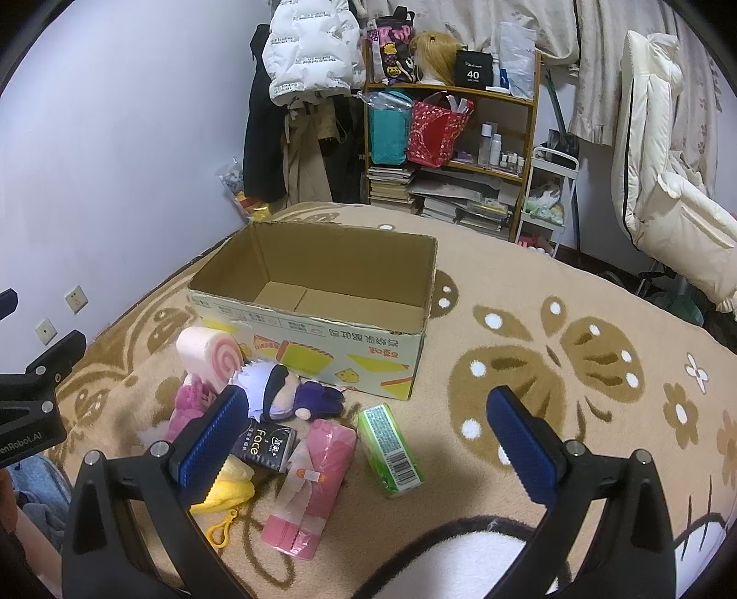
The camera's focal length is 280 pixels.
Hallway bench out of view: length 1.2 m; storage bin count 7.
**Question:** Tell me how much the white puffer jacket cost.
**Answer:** I can't tell what the jacket cost from the photo.

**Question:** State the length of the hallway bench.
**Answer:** The hallway bench is 1.2 m long.

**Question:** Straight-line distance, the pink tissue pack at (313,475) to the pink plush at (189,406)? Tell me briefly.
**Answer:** Roughly 0.129 metres.

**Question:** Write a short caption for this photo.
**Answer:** Robot grippers poised over a patterned blanket with an open box and a pile of soft toys and packages.

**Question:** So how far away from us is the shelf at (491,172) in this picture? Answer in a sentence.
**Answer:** The camera is 0.950 metres from the shelf at (491,172).

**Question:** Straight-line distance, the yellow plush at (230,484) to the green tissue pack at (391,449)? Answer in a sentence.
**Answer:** I'd say 0.136 metres.

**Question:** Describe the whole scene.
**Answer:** Black robot grippers reach over a beige, flower-patterned blanket, where an open, empty cardboard box sits beside plush toys and small packages. Behind it are hanging clothes, a crowded shelf unit, a white cart and a cream padded chair, with curtains along the back wall.

